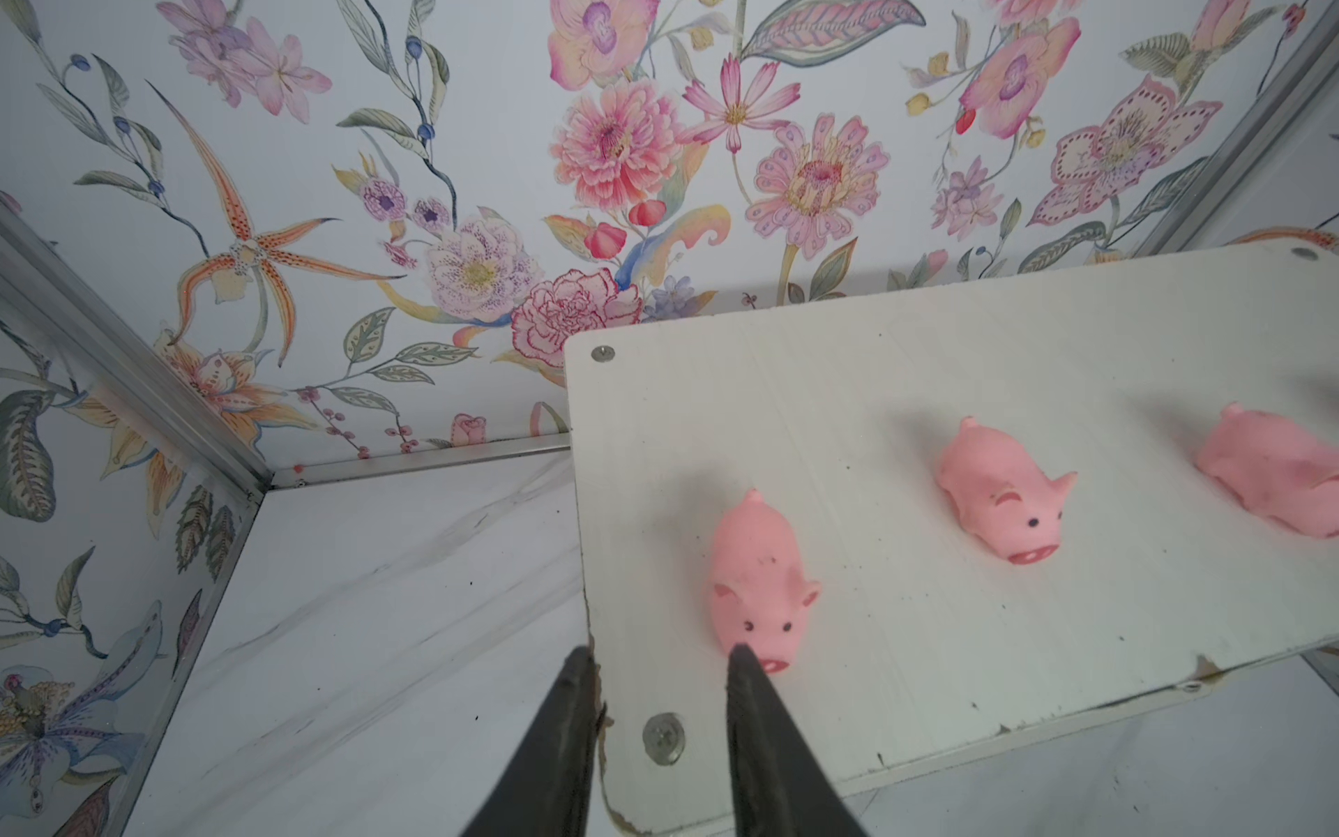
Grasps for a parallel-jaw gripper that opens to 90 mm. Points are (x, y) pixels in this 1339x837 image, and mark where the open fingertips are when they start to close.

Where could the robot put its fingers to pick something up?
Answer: [[908, 419], [1089, 607]]

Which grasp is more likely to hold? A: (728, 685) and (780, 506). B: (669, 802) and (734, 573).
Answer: A

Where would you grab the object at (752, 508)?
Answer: [[679, 549], [842, 629]]

